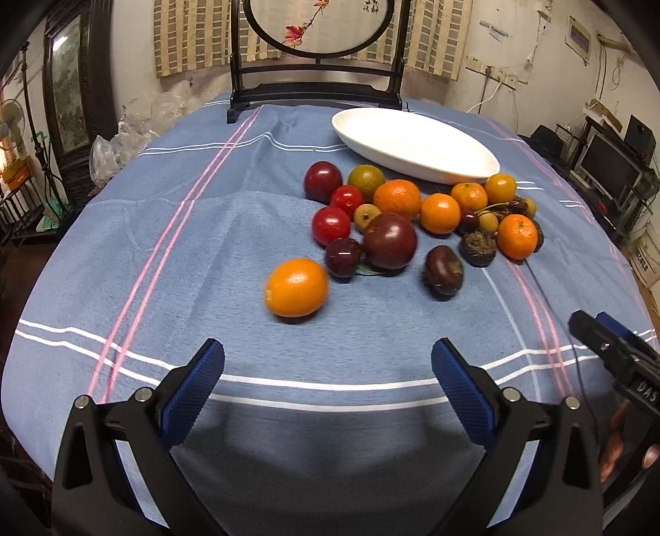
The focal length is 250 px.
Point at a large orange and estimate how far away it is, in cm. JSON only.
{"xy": [296, 287], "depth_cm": 13.7}
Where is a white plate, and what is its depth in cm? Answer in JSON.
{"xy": [418, 146], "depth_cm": 34.3}
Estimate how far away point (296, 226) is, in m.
0.21
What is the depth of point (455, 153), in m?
0.34
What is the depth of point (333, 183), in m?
0.22
